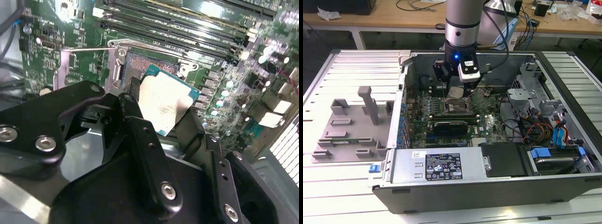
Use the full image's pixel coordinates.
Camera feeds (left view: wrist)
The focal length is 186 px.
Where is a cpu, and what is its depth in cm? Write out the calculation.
Position in the image: (163, 98)
Endpoints: (139, 88), (183, 115)
Apparent size = √((183 - 139)² + (115 - 88)²) = 52 px
Real size ≈ 4.2 cm
Distance = focal length · real size / apparent size = 186 · 4.2 / 52 = 15.0 cm
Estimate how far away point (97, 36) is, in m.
0.194
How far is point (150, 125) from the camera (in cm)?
9.3
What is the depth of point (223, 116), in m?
0.247
